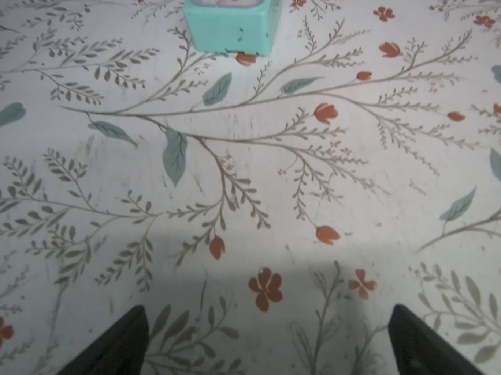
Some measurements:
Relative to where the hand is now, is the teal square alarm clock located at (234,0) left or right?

Left

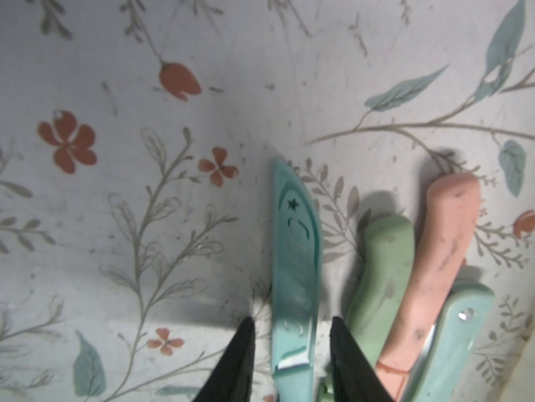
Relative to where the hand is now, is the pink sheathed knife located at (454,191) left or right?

Right

